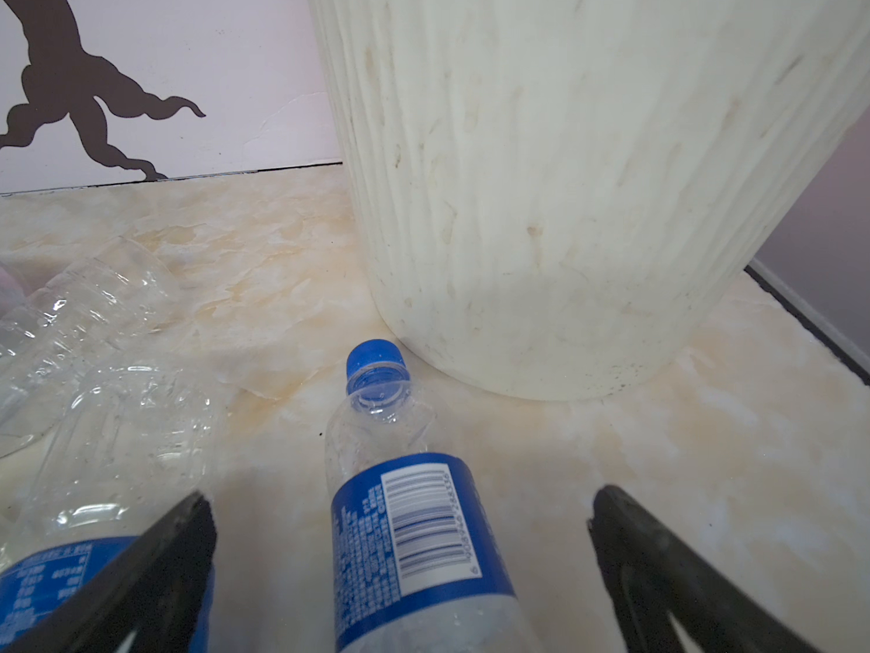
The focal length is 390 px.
<question>In 3D, how far are the fingertips from the blue-labelled bottle at (421, 535)?</question>
<answer>Roughly 3.6 centimeters.</answer>
<question>How far must the arm move sideways so the gripper is aligned with the bin at (554, 166)?</question>
<answer>4.7 centimeters right.</answer>
<question>How far in front of the tool tip does the bin at (554, 166) sit along the approach axis, ignoring sideways offset?</question>
<answer>Roughly 6.5 centimeters.</answer>
